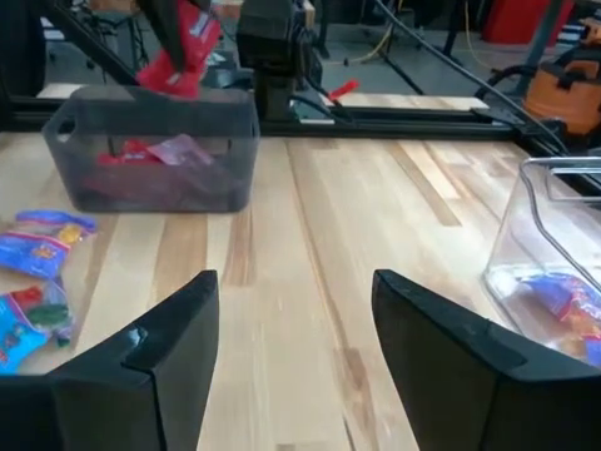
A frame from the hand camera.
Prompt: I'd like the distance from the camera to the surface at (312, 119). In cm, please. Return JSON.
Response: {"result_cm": 57.5}

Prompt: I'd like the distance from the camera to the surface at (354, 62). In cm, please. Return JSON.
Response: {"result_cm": 413.7}

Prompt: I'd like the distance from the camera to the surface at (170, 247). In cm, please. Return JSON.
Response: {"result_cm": 36.1}

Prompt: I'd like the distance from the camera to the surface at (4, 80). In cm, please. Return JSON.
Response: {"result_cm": 47.3}

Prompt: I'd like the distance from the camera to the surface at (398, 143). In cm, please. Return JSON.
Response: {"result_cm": 59.5}

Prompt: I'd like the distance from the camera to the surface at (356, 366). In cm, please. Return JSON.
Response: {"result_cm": 28.6}

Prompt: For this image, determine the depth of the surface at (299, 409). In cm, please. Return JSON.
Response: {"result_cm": 25.5}

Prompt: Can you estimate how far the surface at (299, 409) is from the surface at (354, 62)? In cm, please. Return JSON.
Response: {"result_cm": 429.6}

